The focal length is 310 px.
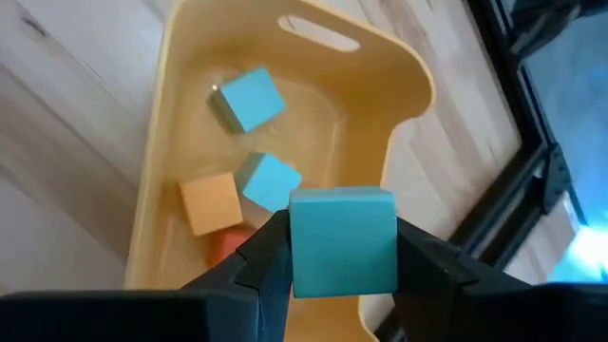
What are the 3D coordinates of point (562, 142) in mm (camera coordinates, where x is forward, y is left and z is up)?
(383, -320, 38)

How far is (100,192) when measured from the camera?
174 millimetres

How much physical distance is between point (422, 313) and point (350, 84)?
0.16m

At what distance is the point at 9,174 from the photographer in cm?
15.6

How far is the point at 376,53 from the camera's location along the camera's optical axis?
6.63 inches

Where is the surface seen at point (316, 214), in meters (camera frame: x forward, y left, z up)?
(0.084, -0.002, -0.011)

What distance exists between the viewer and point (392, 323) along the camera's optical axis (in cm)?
27.3

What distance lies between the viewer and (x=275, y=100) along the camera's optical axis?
181 millimetres

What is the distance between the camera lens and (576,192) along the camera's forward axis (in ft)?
1.33

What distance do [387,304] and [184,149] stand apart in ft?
0.72

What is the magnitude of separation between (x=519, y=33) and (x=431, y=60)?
0.10 m

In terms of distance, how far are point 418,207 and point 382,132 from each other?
4.51 inches

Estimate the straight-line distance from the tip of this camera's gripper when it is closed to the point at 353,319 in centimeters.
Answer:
11.8

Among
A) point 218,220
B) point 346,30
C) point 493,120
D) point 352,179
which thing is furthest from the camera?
point 493,120

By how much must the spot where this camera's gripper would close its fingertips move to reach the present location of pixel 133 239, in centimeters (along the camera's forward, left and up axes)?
(0.3, 7.5, -0.6)

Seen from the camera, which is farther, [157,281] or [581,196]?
[581,196]

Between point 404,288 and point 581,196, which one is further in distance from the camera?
point 581,196

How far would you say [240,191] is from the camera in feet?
0.60

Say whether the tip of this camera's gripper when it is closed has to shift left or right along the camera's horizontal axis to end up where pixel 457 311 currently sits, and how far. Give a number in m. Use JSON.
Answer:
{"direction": "right", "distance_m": 0.018}

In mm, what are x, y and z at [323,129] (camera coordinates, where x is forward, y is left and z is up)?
(228, -11, 32)

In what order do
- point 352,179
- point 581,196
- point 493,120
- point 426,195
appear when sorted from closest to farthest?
point 352,179 < point 426,195 < point 493,120 < point 581,196

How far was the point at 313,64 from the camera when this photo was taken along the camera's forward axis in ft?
0.63

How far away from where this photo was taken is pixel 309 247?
8.5cm

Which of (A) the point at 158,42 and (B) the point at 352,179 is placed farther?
(B) the point at 352,179

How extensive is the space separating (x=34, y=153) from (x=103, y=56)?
0.205 ft

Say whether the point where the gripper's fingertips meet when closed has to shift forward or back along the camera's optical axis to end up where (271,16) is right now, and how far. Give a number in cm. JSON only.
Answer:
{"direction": "forward", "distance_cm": 3.8}

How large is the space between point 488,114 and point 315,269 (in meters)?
0.31
